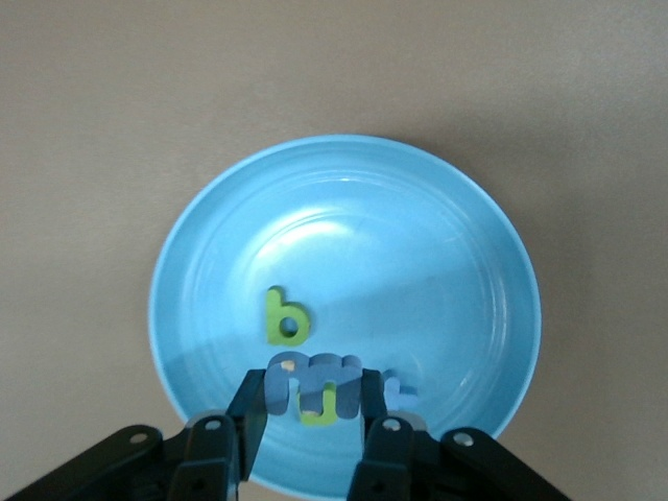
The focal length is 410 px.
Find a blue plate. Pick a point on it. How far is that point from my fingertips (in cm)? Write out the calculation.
Where the fingertips would meet: at (311, 407), depth ≈ 16.4 cm
Blue plate: at (404, 263), depth ≈ 21.9 cm
Forward = object depth - fingertip depth = 21.9 - 16.4 = 5.5 cm
Right of the fingertips ≈ 4.7 cm
Down from the fingertips ≈ -5.8 cm
Total distance = √(forward² + right² + down²) = √(5.5² + 4.7² + (-5.8)²) = 9.3 cm
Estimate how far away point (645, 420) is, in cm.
23.5
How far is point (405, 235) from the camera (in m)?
0.216
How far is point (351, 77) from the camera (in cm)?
20.7
